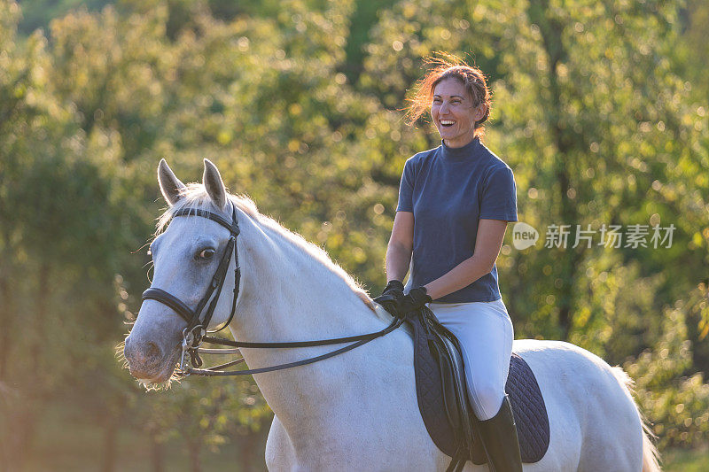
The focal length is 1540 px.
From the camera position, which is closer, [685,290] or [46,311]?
[46,311]

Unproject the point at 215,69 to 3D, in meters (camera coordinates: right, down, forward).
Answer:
(-5.43, -6.52, 60.28)

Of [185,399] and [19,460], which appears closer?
[185,399]

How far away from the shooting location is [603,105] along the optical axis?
26.3m

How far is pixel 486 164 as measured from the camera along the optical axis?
27.3ft

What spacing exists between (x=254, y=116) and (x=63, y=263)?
17.3 ft

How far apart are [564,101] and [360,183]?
29.6 feet

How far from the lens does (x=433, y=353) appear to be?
8.01 m

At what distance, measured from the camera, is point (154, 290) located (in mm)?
6527

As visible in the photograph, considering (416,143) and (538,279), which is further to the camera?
(416,143)

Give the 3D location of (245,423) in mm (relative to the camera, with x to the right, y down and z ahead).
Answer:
(-1667, 2862, 23469)

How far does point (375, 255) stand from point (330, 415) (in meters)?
23.9

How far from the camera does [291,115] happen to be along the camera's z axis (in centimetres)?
3362

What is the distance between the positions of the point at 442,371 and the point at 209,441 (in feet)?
55.8

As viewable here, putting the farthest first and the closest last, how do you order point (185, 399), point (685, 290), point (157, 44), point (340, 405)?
point (157, 44)
point (685, 290)
point (185, 399)
point (340, 405)

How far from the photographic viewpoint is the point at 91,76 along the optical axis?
4544cm

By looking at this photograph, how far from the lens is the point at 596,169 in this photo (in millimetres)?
26359

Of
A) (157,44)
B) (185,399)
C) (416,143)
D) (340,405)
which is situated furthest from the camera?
(157,44)

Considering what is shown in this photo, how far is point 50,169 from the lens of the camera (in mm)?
31672

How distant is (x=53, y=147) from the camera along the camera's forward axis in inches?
1273

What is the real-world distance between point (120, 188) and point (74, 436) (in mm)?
18994

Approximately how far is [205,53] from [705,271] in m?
36.7

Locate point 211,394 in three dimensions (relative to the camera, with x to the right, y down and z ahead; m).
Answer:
(-2.12, 2.35, 22.86)
